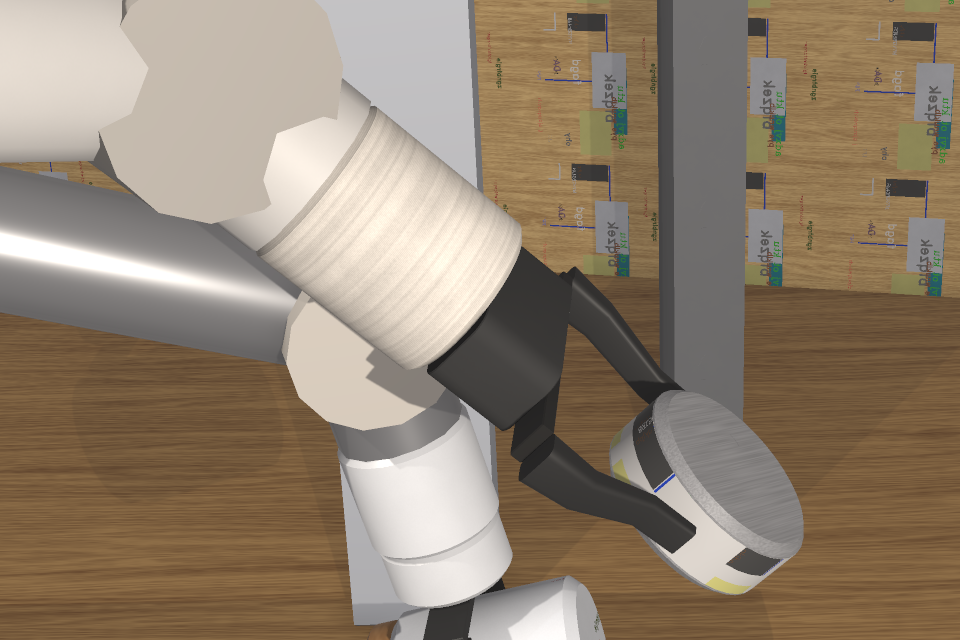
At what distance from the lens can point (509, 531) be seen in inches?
111.29

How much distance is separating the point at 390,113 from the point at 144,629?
0.834 meters

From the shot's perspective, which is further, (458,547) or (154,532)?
(154,532)

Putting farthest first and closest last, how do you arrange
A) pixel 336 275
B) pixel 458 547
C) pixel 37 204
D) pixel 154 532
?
1. pixel 154 532
2. pixel 458 547
3. pixel 37 204
4. pixel 336 275

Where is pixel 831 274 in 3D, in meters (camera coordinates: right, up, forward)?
(0.655, 0.085, 3.553)

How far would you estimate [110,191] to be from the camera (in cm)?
92.4

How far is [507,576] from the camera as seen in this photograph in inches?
106.88

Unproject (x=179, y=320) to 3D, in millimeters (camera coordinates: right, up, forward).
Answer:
(-145, 0, 921)

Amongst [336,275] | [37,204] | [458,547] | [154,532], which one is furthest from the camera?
[154,532]

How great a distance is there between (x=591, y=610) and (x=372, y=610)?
1.562 metres

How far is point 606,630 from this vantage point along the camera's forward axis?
8.465ft

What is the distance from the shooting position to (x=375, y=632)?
1.067 m

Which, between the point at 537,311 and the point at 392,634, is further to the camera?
the point at 392,634

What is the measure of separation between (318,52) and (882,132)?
9.325 ft

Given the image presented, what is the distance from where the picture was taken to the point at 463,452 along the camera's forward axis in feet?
3.260

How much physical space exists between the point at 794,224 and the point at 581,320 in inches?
108.93

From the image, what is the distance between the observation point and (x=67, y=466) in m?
3.075

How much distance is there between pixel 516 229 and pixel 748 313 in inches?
109.75

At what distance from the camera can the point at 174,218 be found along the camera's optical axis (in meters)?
0.923

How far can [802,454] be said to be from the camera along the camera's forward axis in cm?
299.7

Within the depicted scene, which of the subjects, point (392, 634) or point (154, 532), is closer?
point (392, 634)

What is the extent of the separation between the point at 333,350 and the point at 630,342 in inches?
7.11

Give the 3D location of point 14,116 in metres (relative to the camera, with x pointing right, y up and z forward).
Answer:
(-0.151, 0.066, 0.618)
